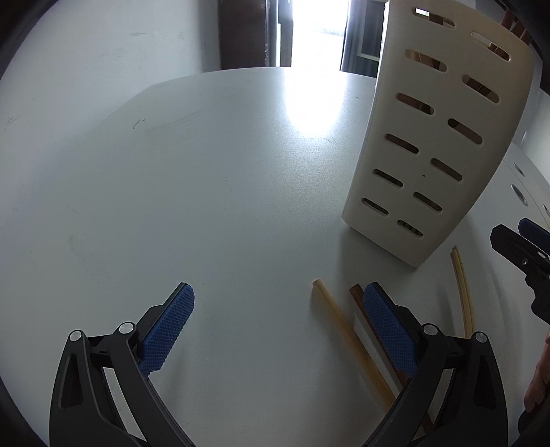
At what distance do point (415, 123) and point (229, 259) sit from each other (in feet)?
0.44

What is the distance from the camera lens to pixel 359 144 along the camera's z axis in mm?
239

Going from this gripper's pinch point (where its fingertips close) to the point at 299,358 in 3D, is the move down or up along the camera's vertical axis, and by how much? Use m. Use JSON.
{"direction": "down", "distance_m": 0.037}

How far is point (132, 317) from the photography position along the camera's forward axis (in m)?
0.10

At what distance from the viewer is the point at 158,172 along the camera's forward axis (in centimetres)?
19.9

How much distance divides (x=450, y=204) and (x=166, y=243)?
18.7 cm

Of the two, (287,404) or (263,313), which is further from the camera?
(263,313)

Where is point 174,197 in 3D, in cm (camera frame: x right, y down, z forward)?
(-9.4, -2.6, 17.3)

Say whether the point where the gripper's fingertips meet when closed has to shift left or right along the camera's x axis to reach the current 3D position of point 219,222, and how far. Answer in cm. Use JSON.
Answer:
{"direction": "left", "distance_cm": 4.5}

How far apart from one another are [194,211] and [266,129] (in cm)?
15.7

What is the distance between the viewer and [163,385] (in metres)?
0.08

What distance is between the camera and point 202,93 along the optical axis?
0.39m

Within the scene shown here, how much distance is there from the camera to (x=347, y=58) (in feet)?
6.92

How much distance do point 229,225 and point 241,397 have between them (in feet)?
0.39

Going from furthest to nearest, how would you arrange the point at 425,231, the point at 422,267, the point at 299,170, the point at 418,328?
the point at 299,170, the point at 422,267, the point at 425,231, the point at 418,328

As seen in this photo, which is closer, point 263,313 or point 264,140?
point 263,313

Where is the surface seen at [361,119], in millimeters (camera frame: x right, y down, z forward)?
(137, -177, 299)

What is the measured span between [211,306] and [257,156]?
158 millimetres

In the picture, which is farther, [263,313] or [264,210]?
[264,210]

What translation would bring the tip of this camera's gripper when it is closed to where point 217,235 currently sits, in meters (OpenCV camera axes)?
(-0.045, -0.028, 0.019)

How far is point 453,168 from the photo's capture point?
73 millimetres

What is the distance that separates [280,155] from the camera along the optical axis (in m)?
0.22

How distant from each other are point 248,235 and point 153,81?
1023mm

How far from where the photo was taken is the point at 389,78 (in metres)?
0.07

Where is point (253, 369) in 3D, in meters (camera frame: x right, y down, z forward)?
(-0.013, 0.077, 0.094)

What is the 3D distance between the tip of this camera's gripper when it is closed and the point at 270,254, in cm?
2.0

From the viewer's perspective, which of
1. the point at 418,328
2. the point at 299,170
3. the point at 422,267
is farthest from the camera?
the point at 299,170
